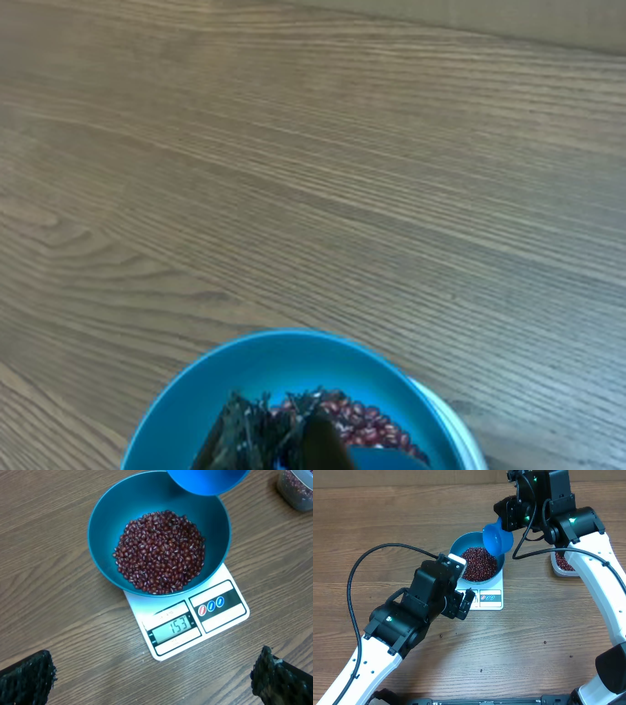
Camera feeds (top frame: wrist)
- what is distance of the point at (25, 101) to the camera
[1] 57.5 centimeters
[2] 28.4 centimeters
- 1
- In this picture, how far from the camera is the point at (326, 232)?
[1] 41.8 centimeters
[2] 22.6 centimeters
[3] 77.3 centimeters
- 1
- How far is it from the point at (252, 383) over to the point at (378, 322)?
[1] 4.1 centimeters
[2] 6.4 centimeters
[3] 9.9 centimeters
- 3
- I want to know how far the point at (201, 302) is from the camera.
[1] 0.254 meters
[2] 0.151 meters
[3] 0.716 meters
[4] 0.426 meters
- 4
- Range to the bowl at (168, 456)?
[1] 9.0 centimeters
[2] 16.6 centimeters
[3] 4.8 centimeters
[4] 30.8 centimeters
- 4
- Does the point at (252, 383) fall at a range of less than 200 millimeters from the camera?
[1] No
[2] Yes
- 1
